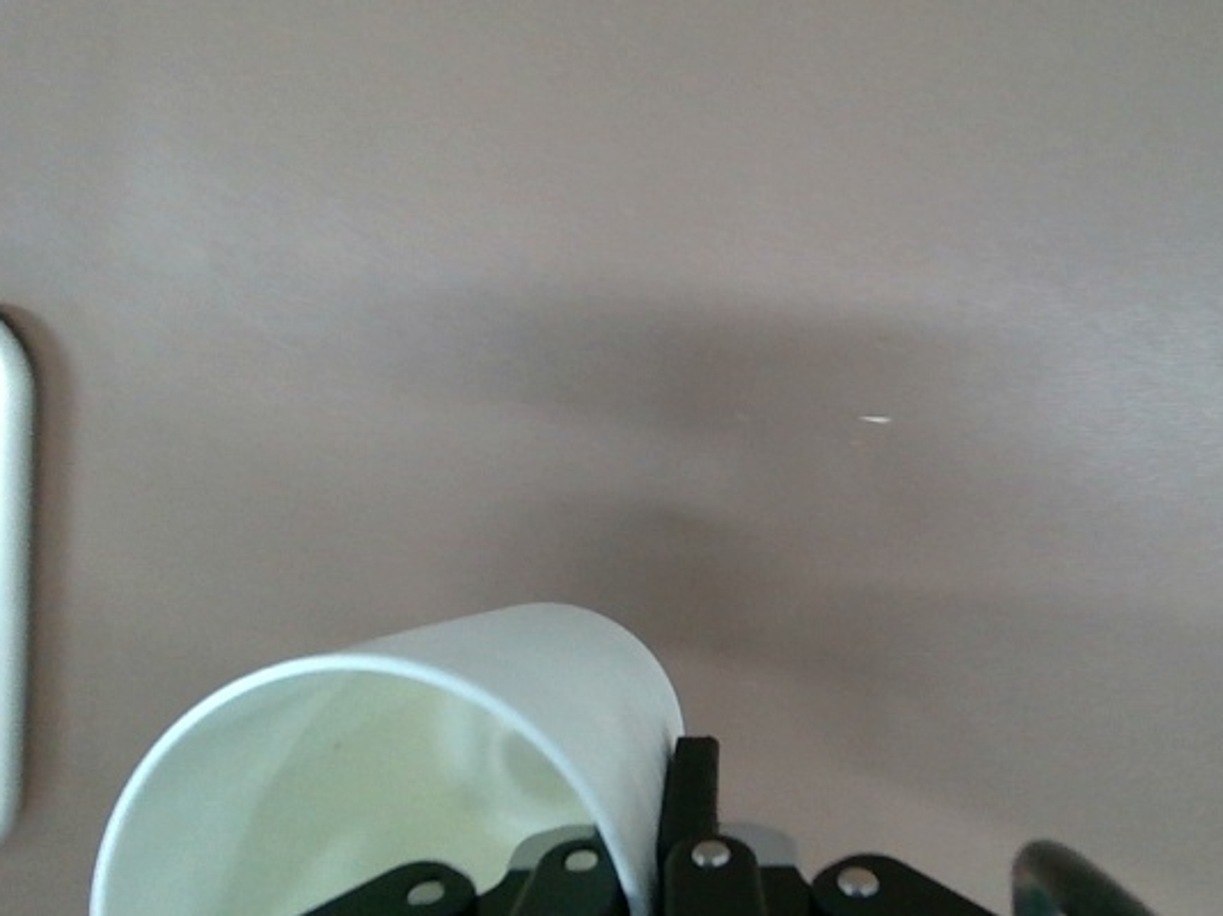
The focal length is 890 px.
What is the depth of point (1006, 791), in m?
0.25
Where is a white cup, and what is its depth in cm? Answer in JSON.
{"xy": [447, 743], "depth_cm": 18.4}
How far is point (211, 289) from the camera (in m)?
0.30
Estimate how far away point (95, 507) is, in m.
0.32
